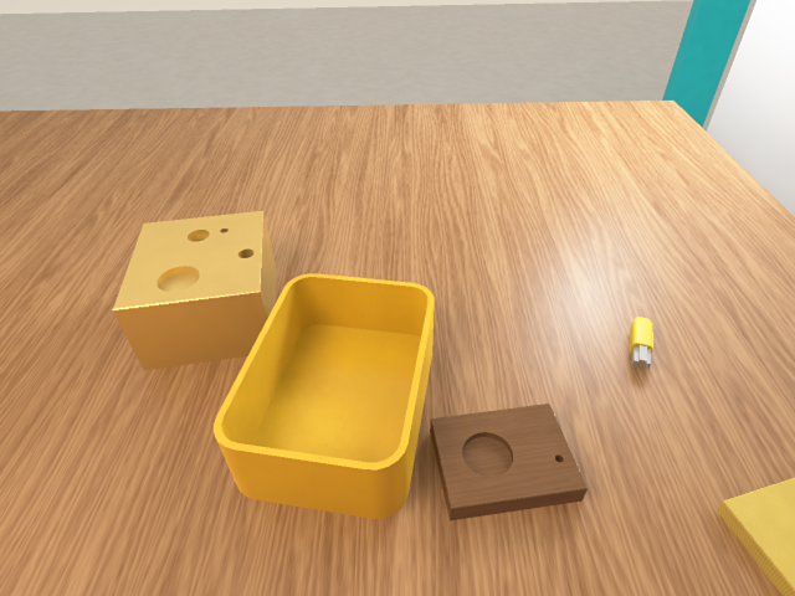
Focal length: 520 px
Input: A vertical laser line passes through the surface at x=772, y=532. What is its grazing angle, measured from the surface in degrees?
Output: ~90°
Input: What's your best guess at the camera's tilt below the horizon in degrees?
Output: ~41°
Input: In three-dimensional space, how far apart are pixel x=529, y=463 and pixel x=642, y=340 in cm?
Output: ~14.3 centimeters
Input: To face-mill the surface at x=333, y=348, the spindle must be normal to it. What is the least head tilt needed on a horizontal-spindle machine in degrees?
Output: ~90°
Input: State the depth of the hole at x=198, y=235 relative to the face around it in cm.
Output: ~0.8 centimeters
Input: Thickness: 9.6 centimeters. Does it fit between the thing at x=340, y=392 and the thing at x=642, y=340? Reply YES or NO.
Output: YES
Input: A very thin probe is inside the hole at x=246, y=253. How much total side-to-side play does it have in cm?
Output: ~1.2 centimeters
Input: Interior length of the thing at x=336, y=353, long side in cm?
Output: ~14.3 centimeters
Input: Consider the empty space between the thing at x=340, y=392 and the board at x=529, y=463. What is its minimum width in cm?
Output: ~0.7 centimeters
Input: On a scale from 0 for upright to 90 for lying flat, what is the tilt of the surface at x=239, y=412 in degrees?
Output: ~0°
